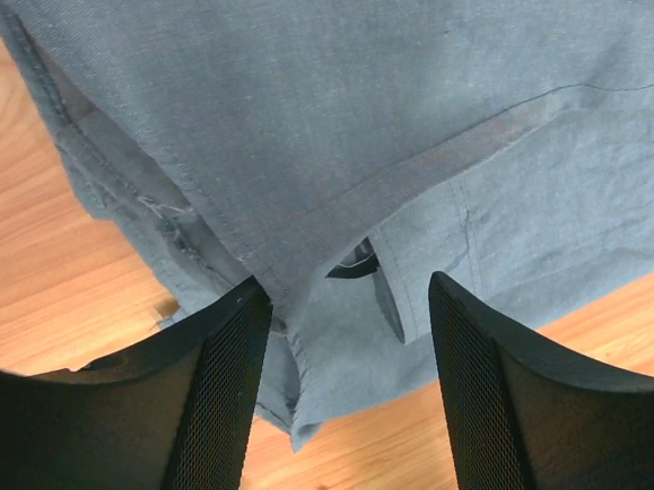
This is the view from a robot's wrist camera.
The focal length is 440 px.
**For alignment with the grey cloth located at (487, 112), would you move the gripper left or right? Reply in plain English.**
With respect to the fingers, the grey cloth located at (487, 112) is located on the right.

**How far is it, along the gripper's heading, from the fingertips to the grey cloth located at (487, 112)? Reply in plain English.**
The approach-axis offset between the TCP and the grey cloth located at (487, 112) is 5.4 cm.

